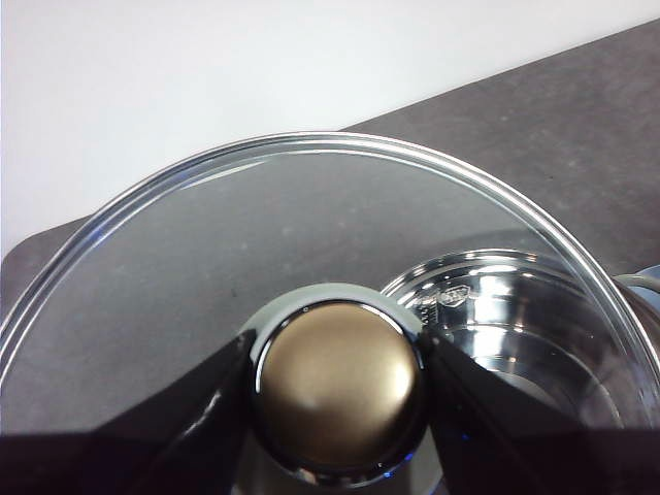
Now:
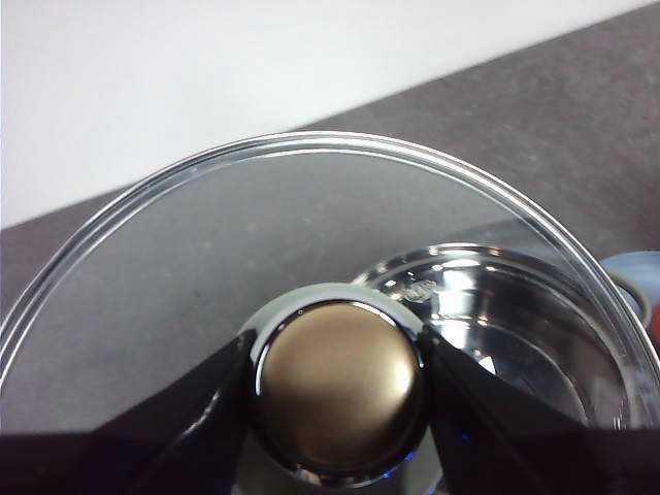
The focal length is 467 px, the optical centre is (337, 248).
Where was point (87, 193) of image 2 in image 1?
hidden
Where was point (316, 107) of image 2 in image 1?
[350, 113]
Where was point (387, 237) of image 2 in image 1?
[419, 243]
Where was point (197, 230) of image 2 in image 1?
[233, 233]
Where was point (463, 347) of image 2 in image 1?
[497, 352]
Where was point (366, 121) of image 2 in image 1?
[400, 125]
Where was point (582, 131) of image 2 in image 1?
[622, 137]
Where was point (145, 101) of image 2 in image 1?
[186, 108]
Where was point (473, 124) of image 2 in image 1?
[509, 129]
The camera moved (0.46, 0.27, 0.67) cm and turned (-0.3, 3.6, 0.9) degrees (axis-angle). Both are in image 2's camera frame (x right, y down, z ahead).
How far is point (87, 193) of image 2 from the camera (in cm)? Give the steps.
In image 1: hidden, so can't triangulate
Depth ≈ 73.8 cm
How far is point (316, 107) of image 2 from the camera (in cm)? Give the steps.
In image 1: (350, 113)
Lens distortion: small
Without the rotation = (350, 113) rotated by (0.3, -3.6, -0.9) degrees = (318, 110)
Parallax in y = 110 - 107 = 3 px, too small to triangulate
Depth ≈ 80.9 cm
